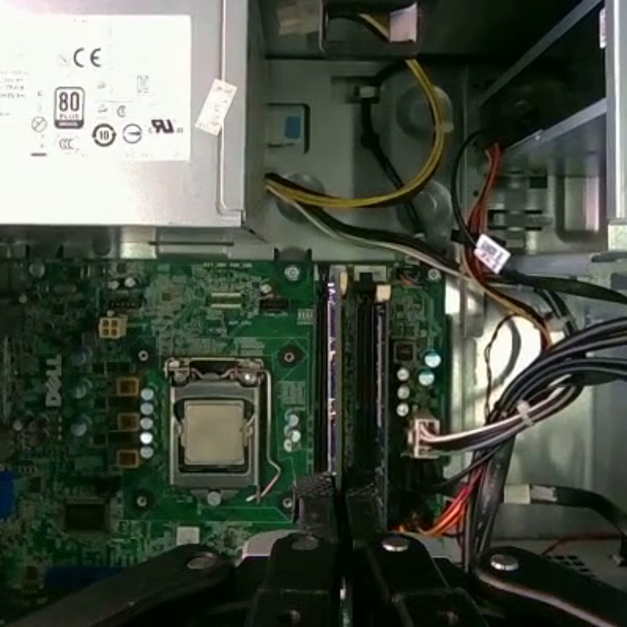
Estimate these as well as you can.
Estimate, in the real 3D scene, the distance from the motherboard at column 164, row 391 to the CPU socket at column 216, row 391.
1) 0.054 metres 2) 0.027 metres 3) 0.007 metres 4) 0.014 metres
2) 0.027 metres

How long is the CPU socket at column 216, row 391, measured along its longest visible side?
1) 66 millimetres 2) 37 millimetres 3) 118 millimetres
1) 66 millimetres

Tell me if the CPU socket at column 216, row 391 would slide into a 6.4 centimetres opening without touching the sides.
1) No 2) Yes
2) Yes

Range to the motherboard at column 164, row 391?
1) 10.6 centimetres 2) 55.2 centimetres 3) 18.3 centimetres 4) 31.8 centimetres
4) 31.8 centimetres

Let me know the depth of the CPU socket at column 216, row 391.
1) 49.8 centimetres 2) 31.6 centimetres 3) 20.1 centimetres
2) 31.6 centimetres

